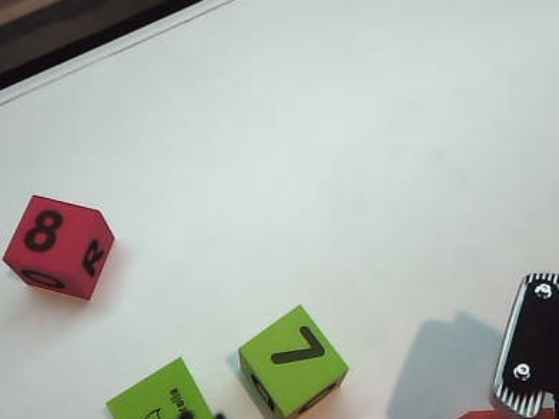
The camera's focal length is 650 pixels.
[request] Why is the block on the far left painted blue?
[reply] It isn't blue; it's pinkish red.
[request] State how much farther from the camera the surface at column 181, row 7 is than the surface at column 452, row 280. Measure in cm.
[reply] About 11.0 cm
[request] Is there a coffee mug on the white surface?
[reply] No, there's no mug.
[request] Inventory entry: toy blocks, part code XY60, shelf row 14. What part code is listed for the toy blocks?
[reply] XY60
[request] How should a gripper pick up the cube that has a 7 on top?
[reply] Close the jaws gently on two opposite side faces and lift it straight up.
